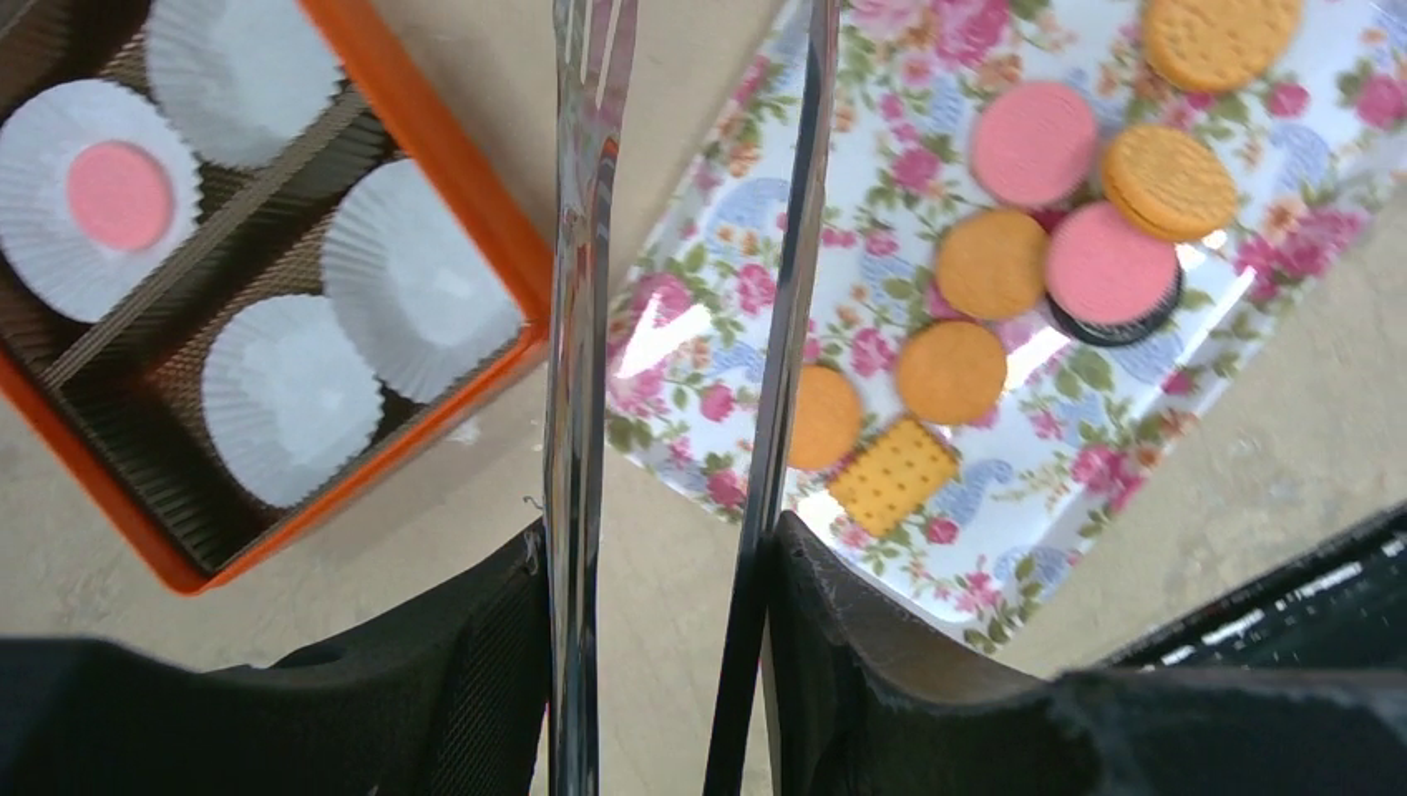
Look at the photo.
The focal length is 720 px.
> Suppose a robot must pull the pink cookie at (x=1037, y=131), not push it, so it lines up with the image centre. Which side of the pink cookie at (x=1037, y=131) should the gripper hold, right or left?
[A] left
[B] right
A
> If the orange-tan cookie at (x=949, y=372) were pushed sideways toward the image's middle, would it go right or left?
[A] right
[B] left
B
> If only the left half of the picture were kept, would the orange-tan cookie at (x=949, y=372) be cropped out?
[A] yes
[B] no
A
> Using top-left origin pixel coordinates, which of the pink cookie at (x=1037, y=131) or the orange-tan cookie at (x=949, y=372) has the minimum vertical coordinate?
[A] the pink cookie
[B] the orange-tan cookie
A
